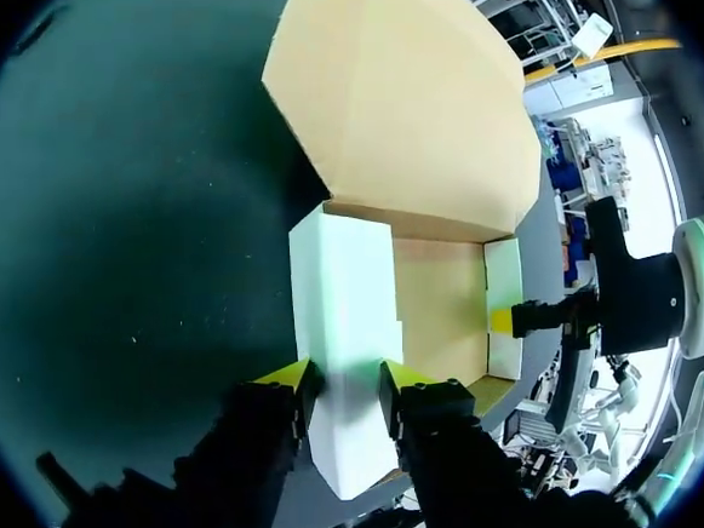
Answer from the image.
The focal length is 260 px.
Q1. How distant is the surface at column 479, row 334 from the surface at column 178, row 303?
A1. I get 9.3 inches.

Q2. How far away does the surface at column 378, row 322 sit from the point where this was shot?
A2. Close to 4.2 inches.

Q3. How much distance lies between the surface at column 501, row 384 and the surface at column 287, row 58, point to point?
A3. 10.9 inches

